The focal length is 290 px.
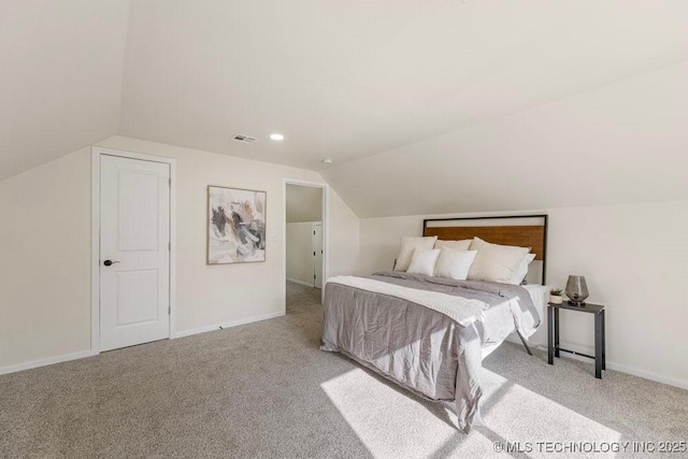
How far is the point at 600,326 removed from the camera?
2.50m

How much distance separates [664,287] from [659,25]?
7.22ft

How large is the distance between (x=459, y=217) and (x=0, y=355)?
5027mm

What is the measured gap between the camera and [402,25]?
1.44m

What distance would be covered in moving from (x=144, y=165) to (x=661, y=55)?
4.37 metres

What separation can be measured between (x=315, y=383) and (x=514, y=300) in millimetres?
1863

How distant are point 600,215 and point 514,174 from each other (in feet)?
2.84

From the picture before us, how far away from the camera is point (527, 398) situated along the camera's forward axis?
2174 millimetres

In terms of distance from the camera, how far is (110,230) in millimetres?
3064

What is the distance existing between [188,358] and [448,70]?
335 cm

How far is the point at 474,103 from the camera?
2.28m

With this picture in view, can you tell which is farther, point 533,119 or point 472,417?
point 533,119

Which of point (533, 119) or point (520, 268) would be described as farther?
point (520, 268)

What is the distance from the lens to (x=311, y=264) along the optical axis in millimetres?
6418

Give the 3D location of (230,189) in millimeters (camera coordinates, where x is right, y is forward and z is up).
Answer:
(-1500, 3832, 526)

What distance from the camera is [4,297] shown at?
2.59 metres

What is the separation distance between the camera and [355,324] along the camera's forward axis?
107 inches

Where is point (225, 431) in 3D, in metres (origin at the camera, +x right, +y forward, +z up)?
(-0.75, 1.83, -1.27)

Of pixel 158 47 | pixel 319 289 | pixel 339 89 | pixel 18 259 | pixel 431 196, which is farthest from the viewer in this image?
pixel 319 289

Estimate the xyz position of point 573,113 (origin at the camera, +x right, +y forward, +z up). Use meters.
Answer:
(1.78, 2.24, 0.90)

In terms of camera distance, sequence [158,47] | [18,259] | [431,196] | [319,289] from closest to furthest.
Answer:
[158,47]
[18,259]
[431,196]
[319,289]

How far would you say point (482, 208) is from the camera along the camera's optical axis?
3697 millimetres
